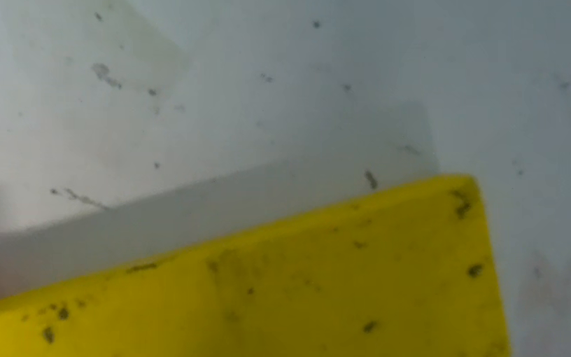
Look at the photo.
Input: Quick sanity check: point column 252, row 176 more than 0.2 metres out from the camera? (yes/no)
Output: No.
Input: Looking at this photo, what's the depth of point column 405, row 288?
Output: Point column 405, row 288 sits about 7.7 centimetres away.
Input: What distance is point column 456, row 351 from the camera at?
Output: The depth is 7.8 centimetres.
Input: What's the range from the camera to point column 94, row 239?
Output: Somewhere near 8.7 centimetres.
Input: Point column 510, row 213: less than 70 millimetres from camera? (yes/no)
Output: No.
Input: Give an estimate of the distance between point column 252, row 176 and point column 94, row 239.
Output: About 3.3 centimetres.
